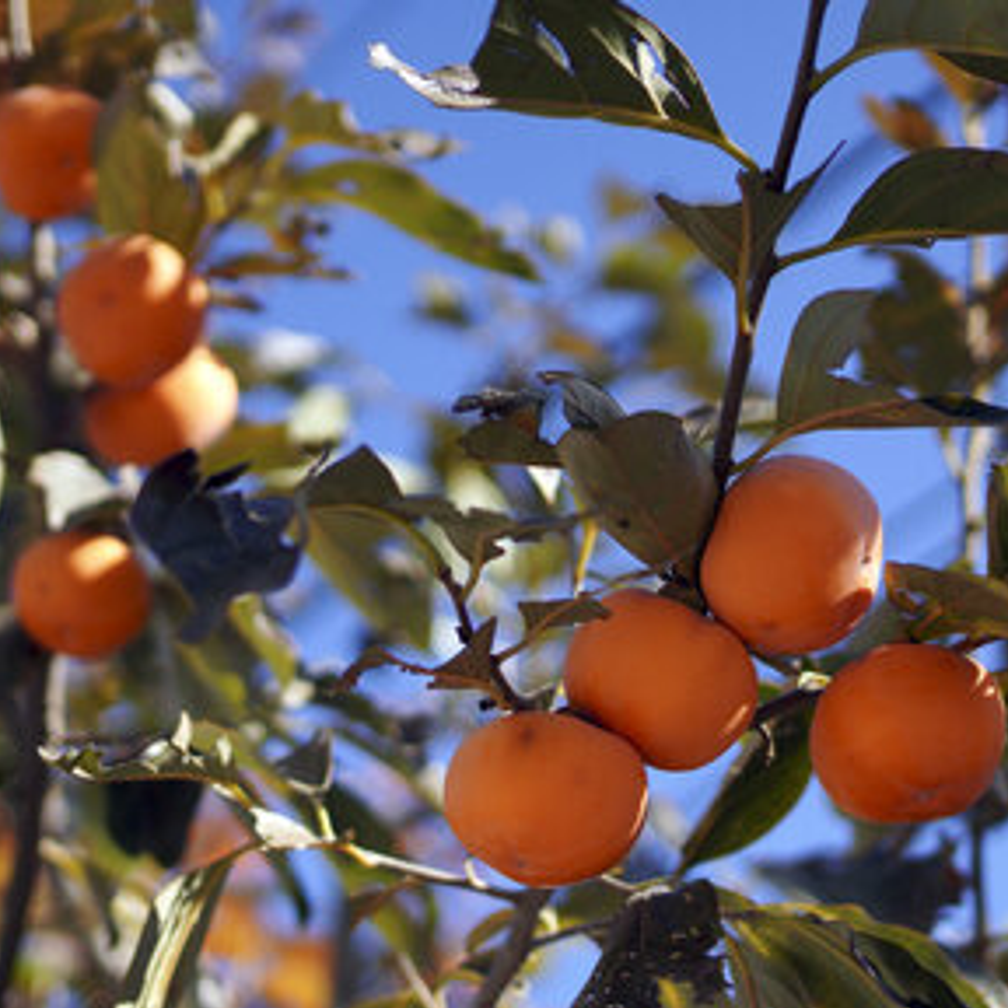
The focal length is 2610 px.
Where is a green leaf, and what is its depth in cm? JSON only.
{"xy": [981, 197], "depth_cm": 88.3}
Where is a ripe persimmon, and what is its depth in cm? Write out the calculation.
Location: (544, 799)
Opposite edges: (446, 789), (642, 810)
Span in the image = sqrt((642 - 446)^2 + (810 - 789)^2) = 197 px
True span: about 6.6 cm
Depth = focal length * true span / span in the image = 2610 * 6.6 / 197 = 87.4 cm
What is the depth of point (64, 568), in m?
1.234
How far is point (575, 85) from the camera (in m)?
0.891
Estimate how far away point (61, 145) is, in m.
1.339
